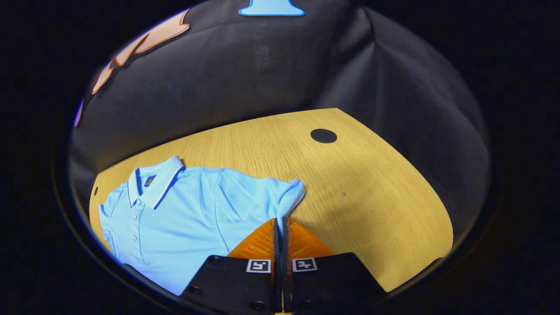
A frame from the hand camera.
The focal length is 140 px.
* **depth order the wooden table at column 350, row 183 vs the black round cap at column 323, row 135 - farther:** black round cap
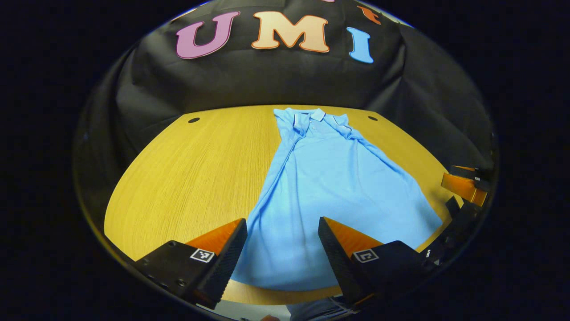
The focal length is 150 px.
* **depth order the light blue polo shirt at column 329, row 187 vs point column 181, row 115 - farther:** point column 181, row 115
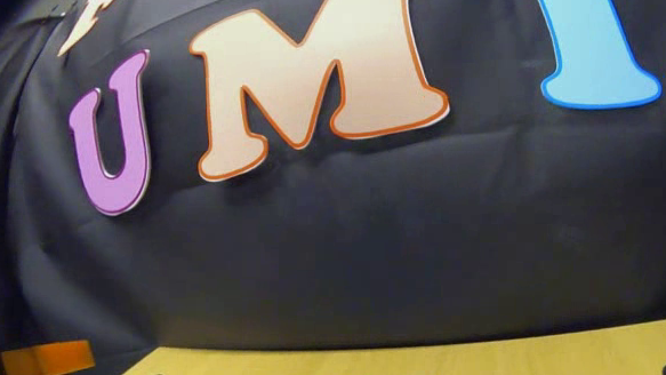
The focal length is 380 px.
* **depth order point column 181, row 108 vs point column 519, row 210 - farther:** point column 181, row 108
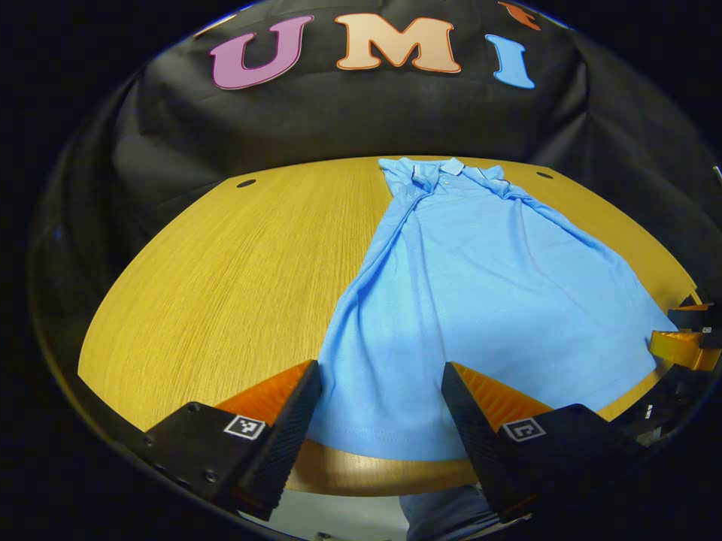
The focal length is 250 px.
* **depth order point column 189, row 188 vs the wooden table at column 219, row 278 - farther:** point column 189, row 188
